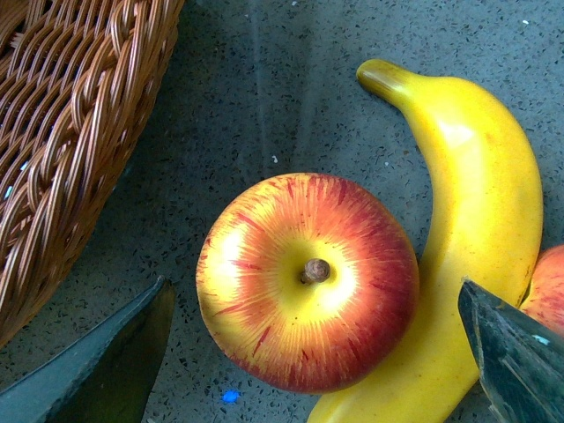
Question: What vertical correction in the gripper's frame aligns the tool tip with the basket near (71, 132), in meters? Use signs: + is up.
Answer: 0.039

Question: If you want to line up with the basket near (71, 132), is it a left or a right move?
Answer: left

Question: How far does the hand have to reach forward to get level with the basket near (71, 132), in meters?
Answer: 0.023

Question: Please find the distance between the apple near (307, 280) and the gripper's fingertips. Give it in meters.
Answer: 0.004

